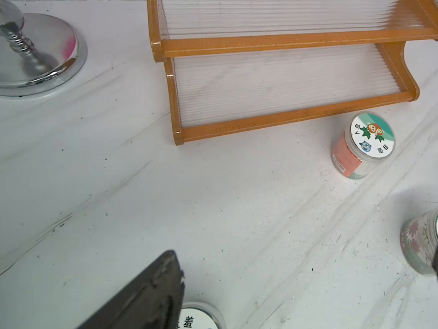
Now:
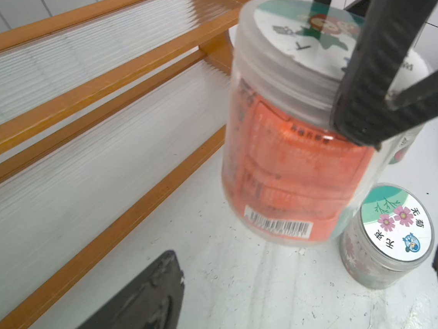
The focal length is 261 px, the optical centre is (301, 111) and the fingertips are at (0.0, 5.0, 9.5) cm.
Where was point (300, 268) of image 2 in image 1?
[372, 216]
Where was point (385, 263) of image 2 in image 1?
[434, 253]
